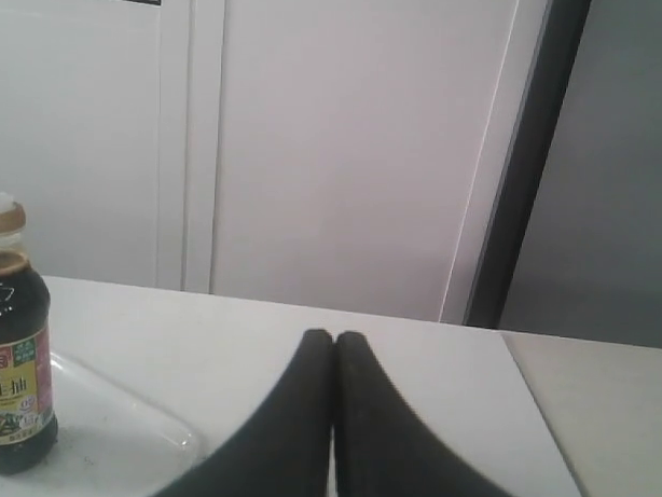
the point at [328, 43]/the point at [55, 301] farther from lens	the point at [328, 43]
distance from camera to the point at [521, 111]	1.034 m
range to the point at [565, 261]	1.099 m
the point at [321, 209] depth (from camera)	1.160 m
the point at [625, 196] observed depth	1.040 m
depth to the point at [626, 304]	1.126 m
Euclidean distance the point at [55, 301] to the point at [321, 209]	0.588 m
